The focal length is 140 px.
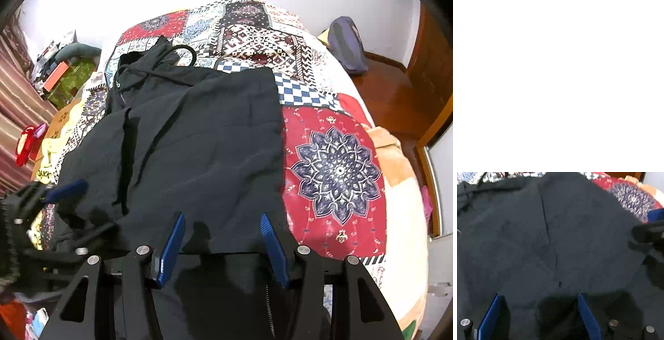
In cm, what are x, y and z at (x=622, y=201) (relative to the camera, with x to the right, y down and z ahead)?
(13.6, -11.5, 25.0)

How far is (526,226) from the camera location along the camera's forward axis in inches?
6.30

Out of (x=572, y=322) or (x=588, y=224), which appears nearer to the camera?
(x=572, y=322)

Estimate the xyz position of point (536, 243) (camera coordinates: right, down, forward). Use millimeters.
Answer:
(-27, -14, 151)

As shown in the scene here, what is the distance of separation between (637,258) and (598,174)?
0.277 m

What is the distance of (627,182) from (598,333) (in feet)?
1.146

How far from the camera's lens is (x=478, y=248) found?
0.479ft

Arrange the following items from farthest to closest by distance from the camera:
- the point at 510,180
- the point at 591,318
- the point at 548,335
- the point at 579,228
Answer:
the point at 510,180, the point at 579,228, the point at 548,335, the point at 591,318

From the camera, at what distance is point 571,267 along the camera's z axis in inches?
5.49

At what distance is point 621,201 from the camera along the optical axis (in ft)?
0.823

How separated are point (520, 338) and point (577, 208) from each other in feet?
0.555

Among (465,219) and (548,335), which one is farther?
(465,219)

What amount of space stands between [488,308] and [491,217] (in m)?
0.138

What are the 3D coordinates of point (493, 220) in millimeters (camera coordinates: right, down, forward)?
(-90, -51, 167)

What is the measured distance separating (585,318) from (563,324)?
0.027 meters

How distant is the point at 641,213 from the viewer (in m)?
0.234

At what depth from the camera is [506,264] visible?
0.136m

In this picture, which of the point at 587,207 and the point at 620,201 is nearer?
the point at 587,207

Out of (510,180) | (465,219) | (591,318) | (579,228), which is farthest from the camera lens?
(510,180)

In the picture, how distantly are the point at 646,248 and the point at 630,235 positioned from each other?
0.091 feet

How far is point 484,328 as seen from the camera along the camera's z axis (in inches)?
2.46

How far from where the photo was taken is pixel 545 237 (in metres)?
0.155

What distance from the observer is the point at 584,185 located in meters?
0.213
